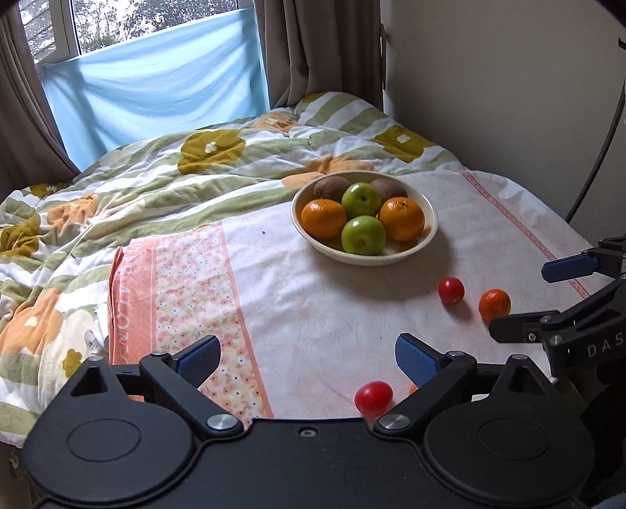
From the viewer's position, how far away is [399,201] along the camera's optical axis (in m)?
0.354

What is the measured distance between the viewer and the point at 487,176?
47.9 cm

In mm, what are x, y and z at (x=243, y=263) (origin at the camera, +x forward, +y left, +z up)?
(376, 84, 11)

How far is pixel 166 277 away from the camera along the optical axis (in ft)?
1.204

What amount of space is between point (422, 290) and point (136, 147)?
124.6 centimetres

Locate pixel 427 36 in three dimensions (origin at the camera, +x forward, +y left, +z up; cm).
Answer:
(87.0, -51.1, 101.5)

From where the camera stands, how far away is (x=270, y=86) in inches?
47.74

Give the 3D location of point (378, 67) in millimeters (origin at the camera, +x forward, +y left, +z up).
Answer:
(1211, -367, 1065)

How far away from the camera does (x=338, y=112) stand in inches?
42.90

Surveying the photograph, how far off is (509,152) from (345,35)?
0.951 m

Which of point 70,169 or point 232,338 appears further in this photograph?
point 70,169

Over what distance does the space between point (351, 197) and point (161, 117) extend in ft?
4.590

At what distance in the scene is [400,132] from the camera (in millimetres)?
979

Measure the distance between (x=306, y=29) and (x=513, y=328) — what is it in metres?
1.343

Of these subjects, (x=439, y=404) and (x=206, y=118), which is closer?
(x=439, y=404)

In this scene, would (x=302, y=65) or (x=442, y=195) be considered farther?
(x=302, y=65)

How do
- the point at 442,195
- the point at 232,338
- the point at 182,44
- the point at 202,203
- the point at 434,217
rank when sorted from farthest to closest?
the point at 182,44, the point at 202,203, the point at 442,195, the point at 434,217, the point at 232,338

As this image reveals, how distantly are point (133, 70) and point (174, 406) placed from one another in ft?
5.367

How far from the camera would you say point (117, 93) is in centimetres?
104.5

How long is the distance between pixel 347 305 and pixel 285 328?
73 mm

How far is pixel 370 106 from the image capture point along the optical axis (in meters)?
1.081

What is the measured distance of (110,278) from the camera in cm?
34.9

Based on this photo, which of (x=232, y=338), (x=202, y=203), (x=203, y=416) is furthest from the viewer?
(x=202, y=203)
